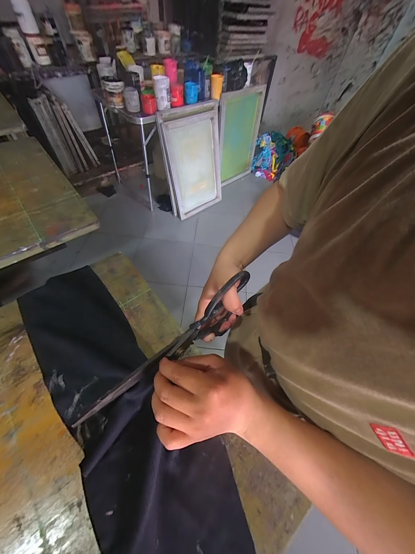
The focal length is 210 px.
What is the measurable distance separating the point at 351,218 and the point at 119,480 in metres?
0.320

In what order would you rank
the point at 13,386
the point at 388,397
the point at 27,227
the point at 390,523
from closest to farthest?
the point at 388,397, the point at 390,523, the point at 13,386, the point at 27,227

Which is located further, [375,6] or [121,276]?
[375,6]

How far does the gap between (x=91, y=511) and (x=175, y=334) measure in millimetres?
177

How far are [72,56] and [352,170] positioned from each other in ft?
7.303

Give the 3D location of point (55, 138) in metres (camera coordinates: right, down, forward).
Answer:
(-1.143, -1.042, 1.560)

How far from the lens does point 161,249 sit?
157.7cm

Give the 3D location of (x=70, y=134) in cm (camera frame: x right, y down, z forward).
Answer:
(-109.1, -113.2, 165.2)

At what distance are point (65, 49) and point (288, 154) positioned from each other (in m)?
2.079

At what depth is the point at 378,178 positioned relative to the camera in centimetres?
15.6

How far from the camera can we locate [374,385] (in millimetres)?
146

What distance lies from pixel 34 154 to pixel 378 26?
275.0cm

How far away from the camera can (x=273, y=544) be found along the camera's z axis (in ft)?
0.606

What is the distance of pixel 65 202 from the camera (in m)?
0.409

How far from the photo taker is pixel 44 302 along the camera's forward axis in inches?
11.52

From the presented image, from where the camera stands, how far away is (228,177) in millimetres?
2132

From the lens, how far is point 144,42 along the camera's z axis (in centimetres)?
171.7

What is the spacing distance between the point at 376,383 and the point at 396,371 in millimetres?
17

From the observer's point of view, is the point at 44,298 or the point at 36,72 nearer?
the point at 44,298

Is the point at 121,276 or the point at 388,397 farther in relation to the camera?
the point at 121,276

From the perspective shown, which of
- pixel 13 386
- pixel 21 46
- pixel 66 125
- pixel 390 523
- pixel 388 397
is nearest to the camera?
pixel 388 397

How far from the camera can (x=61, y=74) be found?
1402mm

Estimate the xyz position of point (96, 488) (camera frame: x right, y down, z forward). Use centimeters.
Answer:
(-10.6, 20.1, 19.8)
